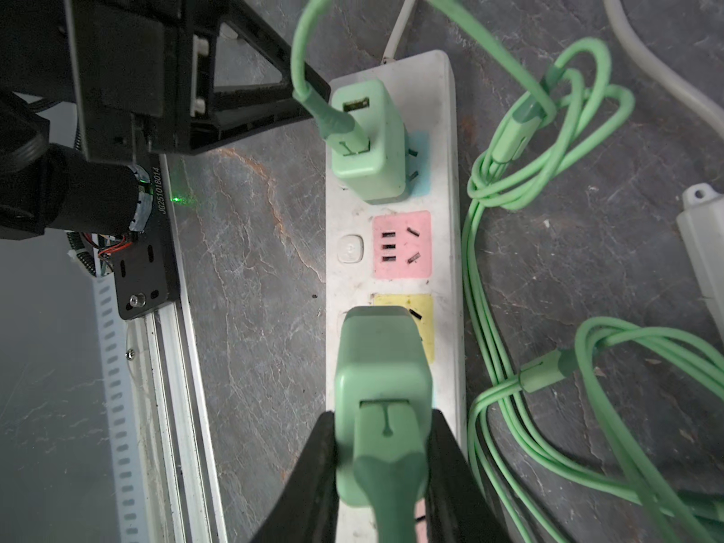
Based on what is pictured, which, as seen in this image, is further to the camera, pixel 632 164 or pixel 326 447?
pixel 632 164

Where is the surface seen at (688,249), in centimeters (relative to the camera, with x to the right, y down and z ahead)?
(15.6, -1.0, 13.4)

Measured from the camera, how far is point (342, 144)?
11.8cm

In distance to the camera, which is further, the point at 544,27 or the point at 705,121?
the point at 544,27

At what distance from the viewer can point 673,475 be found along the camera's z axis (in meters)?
0.14

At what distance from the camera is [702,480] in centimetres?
13.3

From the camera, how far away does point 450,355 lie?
0.504ft

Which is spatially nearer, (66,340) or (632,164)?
(632,164)

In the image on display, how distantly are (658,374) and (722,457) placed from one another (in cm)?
3.9

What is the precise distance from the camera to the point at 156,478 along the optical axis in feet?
0.93

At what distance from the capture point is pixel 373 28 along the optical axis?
213 mm

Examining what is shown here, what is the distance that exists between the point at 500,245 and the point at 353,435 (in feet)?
0.45

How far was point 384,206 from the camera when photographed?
6.73 inches

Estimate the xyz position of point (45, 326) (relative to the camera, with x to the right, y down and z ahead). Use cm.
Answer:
(-34.9, 5.6, 36.5)

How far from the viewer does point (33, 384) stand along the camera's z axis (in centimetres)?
36.9

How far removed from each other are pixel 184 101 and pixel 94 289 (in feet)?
1.00

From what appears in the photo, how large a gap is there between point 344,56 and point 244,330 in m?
0.21

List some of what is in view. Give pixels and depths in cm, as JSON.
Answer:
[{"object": "power strip", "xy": [445, 202], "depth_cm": 15.7}]
